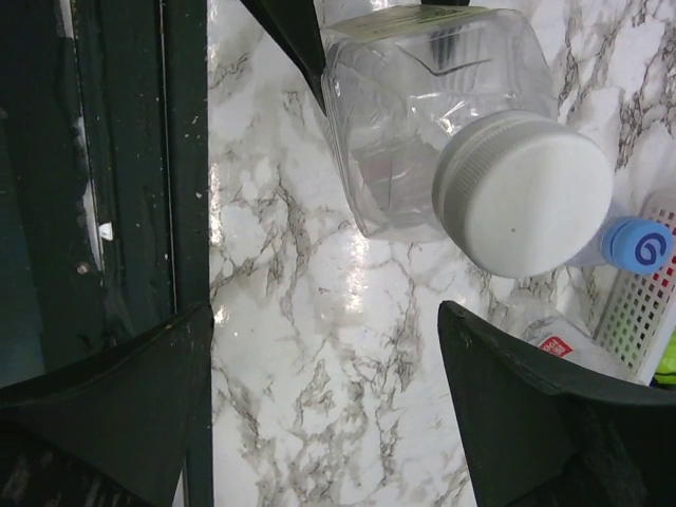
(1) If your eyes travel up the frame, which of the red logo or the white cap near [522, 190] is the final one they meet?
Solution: the white cap
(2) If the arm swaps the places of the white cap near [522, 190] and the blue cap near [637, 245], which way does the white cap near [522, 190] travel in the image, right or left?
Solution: right
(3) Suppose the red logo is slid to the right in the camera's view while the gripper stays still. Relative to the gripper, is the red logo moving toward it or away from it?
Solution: away from it
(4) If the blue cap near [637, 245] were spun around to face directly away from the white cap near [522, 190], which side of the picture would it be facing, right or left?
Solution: right
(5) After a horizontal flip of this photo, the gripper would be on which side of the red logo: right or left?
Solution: right
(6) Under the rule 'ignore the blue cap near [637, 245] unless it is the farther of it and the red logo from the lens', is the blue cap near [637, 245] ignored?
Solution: yes
